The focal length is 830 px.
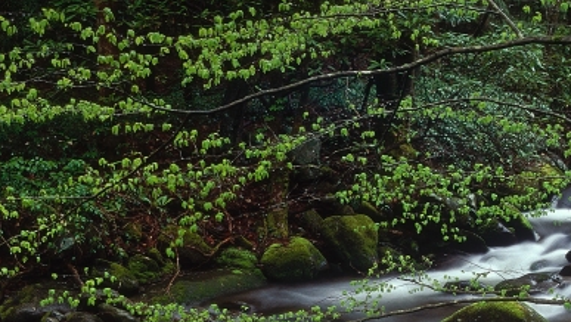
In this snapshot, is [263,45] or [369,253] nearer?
[263,45]

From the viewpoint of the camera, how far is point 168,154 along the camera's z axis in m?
14.8

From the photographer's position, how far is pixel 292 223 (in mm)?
15620

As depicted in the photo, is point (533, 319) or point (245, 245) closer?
point (533, 319)

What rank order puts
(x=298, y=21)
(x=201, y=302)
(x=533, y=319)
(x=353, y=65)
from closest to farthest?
(x=298, y=21), (x=533, y=319), (x=201, y=302), (x=353, y=65)

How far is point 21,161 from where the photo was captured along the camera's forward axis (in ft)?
48.6

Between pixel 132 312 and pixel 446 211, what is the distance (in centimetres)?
634

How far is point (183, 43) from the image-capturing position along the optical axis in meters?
6.24

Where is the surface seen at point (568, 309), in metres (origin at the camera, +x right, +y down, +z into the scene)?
(4.13, 2.15, 11.72)

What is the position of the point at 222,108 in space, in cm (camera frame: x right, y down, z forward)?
(-34, -28, 469)

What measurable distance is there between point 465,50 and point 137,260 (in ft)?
33.4

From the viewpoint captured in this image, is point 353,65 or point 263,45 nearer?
point 263,45

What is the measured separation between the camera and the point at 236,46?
5.87 meters

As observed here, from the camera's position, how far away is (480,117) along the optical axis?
6.13 m

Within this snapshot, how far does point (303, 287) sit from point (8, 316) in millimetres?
4567

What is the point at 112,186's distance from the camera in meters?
5.48

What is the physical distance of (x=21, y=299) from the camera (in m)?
12.4

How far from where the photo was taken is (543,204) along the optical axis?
8.49m

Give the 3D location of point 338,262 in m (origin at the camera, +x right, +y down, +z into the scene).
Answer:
(0.95, 1.80, 14.72)

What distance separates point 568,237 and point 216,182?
1080 centimetres

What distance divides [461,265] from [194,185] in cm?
912

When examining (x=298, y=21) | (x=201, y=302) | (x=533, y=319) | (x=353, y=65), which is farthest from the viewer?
(x=353, y=65)

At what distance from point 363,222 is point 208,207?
28.4ft
